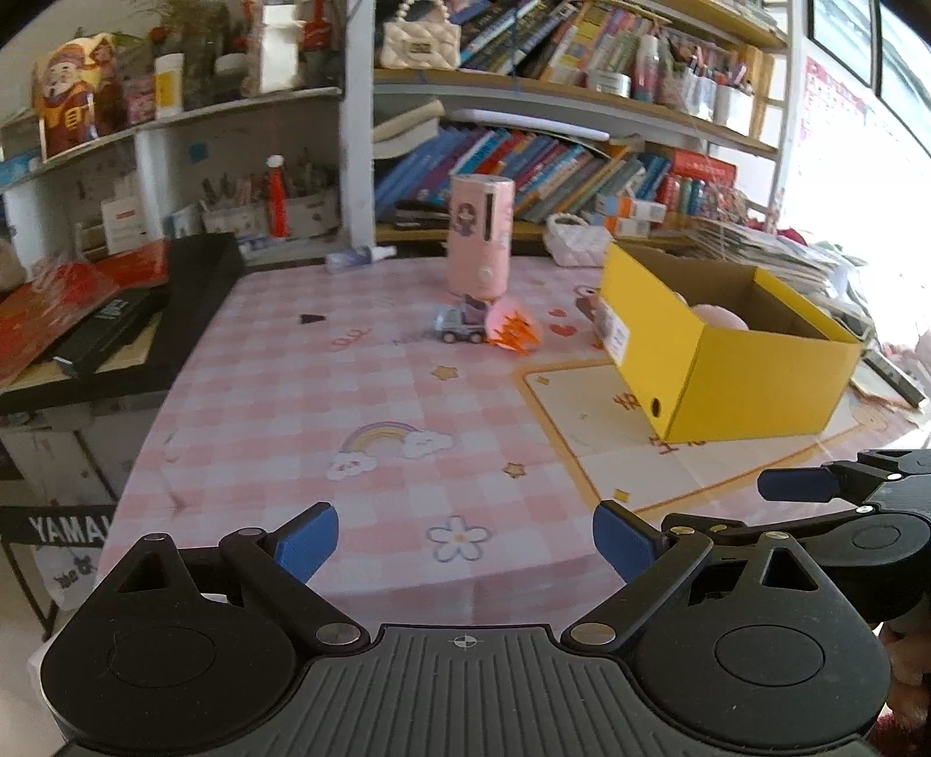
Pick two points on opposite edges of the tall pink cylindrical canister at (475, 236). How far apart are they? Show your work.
Physical span ~ 8.1 cm
Endpoints: (448, 235), (510, 238)
Apparent span = sqrt((510 - 448)**2 + (238 - 235)**2) = 62 px
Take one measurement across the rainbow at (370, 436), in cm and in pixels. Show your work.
Physical span ~ 5.8 cm
Endpoints: (343, 444), (410, 425)
Apparent span = sqrt((410 - 343)**2 + (444 - 425)**2) = 70 px
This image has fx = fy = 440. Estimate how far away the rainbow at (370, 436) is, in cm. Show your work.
Depth = focal length * physical span / apparent span = 440 * 5.8 / 70 = 36.5 cm
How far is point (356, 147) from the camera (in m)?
0.583
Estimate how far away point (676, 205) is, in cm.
88.6
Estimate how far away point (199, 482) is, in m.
0.292
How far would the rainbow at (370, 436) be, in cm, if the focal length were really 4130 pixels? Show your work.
Depth = focal length * physical span / apparent span = 4130 * 5.8 / 70 = 342.2 cm
